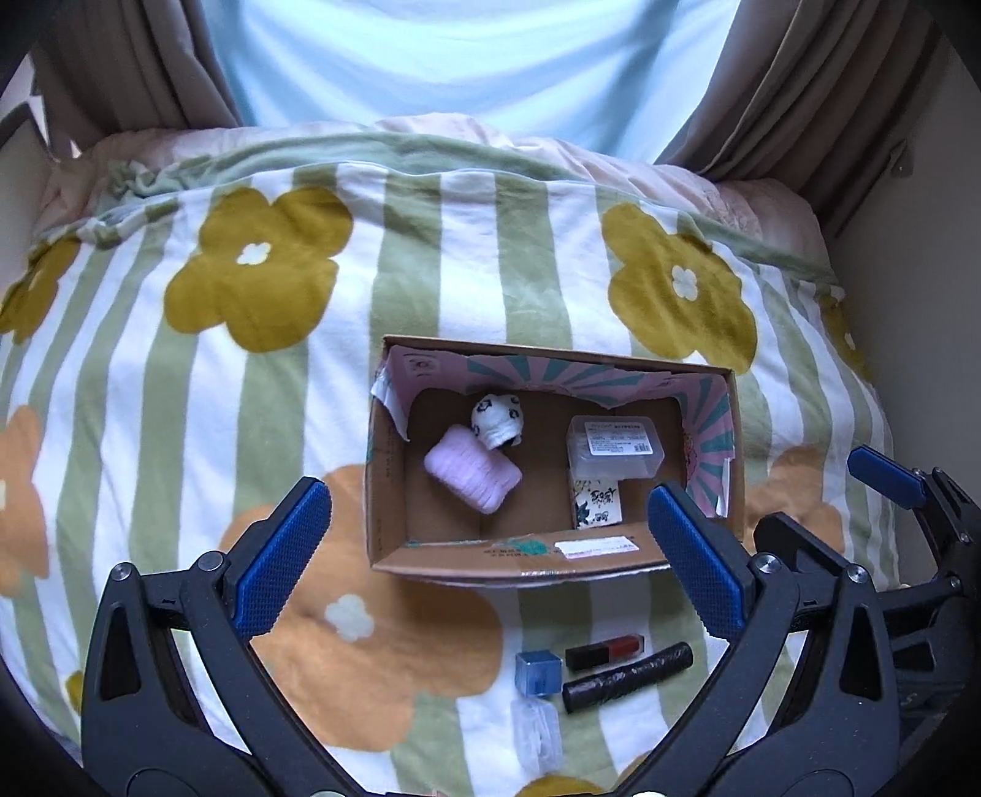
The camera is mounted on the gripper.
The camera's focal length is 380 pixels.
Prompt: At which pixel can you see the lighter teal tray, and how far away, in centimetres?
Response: Can't see any lighter teal tray.

Prompt: At which pixel can you see a red-black tube, and how far away, in centimetres?
Response: (x=604, y=652), 27.6 centimetres

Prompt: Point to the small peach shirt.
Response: Not in the image.

Prompt: Give the pixel coordinates of a small printed packet.
Response: (x=595, y=502)

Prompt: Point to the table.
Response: No table visible.

Prompt: Locate the blue cube and estimate the distance from the camera (centimetres).
Response: (x=538, y=673), 24.9 centimetres

Prompt: Where in the image can you see the open cardboard box?
Response: (x=392, y=490)

